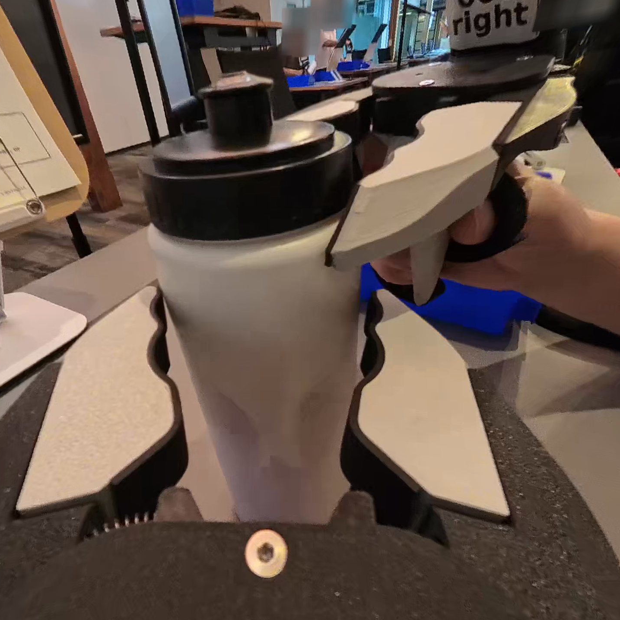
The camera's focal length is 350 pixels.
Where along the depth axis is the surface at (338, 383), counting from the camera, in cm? 13.1 cm
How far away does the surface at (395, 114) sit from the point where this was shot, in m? 0.162 m
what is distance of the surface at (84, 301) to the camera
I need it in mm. 398 mm
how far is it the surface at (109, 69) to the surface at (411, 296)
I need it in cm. 572.3 cm
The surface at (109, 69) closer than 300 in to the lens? Yes
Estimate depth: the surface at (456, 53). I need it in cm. 18.2 cm
